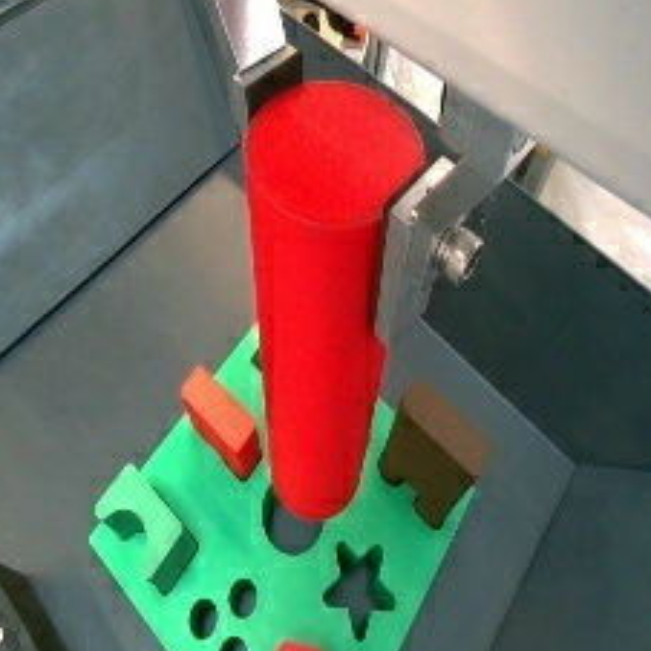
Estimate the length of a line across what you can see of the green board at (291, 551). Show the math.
Real span ~ 23.5 cm
Edge pixels: (125, 472), (417, 612)
Span in the image = sqrt((417 - 125)**2 + (612 - 472)**2) = 324 px
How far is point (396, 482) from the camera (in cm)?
37.7
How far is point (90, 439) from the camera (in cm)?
44.5
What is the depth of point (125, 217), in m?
0.53
